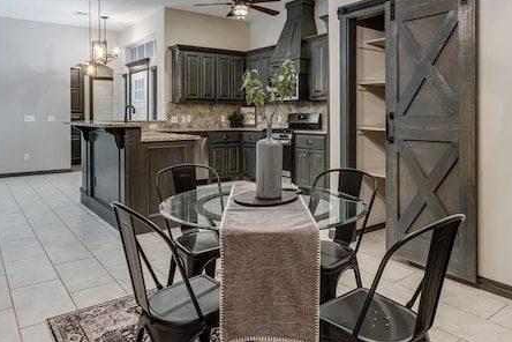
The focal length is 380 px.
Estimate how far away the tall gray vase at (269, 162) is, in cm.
197.0
